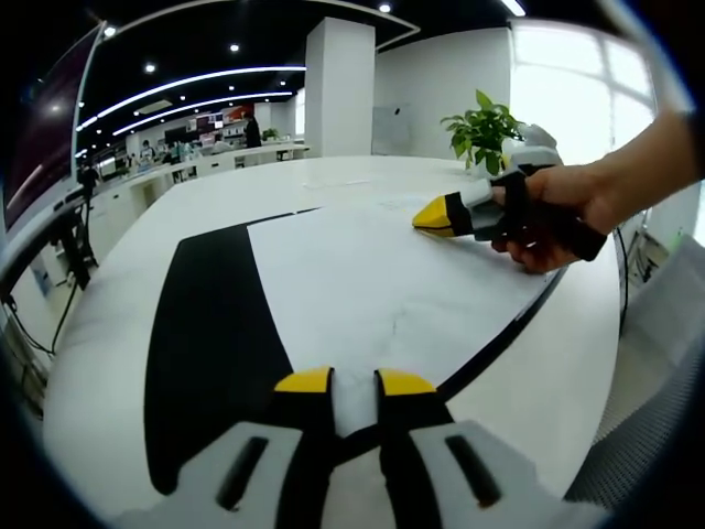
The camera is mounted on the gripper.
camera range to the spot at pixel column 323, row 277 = 20 cm.
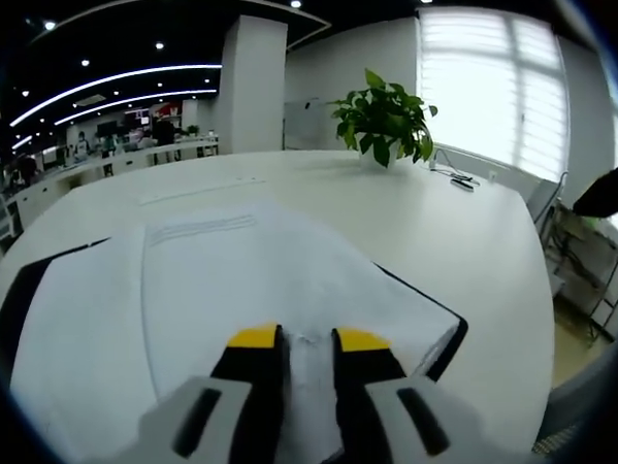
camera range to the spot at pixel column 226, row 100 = 232 cm.
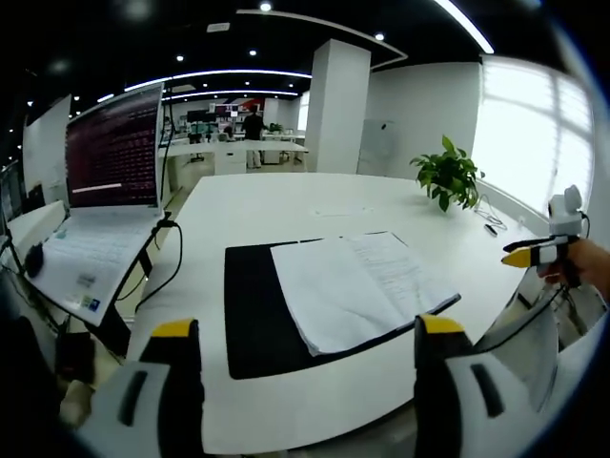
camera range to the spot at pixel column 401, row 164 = 297 cm.
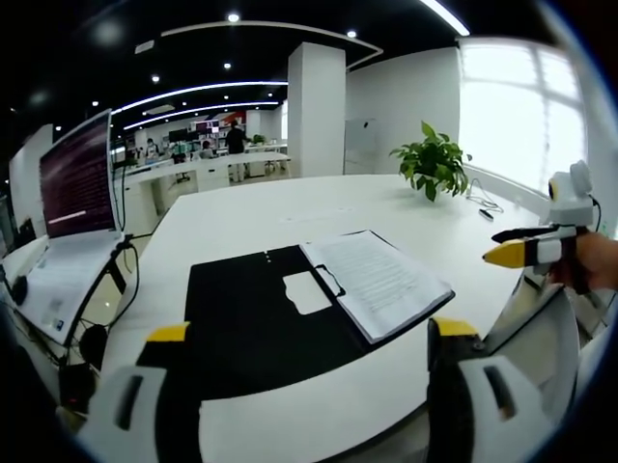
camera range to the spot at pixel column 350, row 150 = 369 cm.
